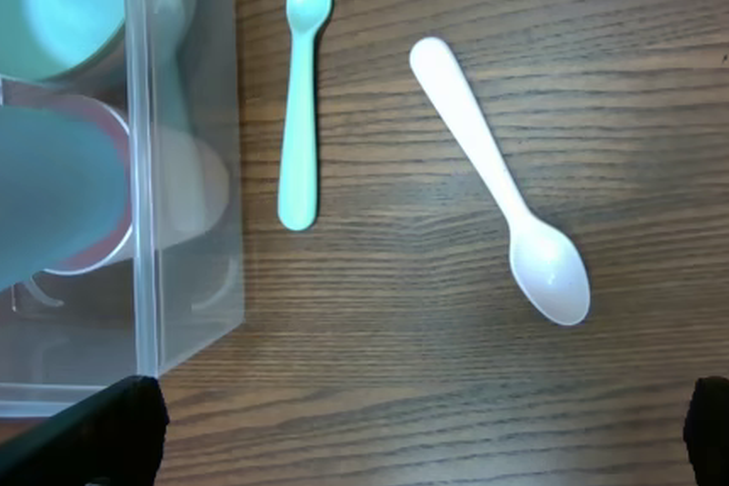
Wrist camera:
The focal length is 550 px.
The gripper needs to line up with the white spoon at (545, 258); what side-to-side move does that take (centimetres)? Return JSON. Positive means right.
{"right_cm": 6}
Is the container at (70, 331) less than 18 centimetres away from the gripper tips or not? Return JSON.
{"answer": false}
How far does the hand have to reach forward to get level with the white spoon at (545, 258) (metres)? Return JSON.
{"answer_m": 0.16}
